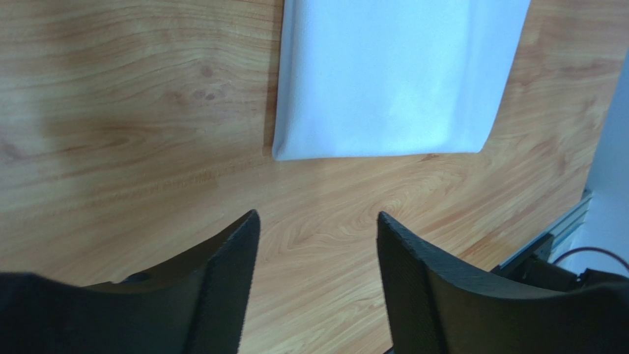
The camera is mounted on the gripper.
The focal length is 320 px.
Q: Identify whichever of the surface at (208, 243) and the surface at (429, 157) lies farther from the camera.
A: surface at (429, 157)
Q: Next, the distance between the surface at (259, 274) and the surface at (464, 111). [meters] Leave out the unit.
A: 0.192
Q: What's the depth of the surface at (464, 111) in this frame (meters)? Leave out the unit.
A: 0.245
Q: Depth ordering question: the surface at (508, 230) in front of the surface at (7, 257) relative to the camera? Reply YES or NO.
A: NO
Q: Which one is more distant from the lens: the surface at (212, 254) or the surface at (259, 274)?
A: surface at (259, 274)
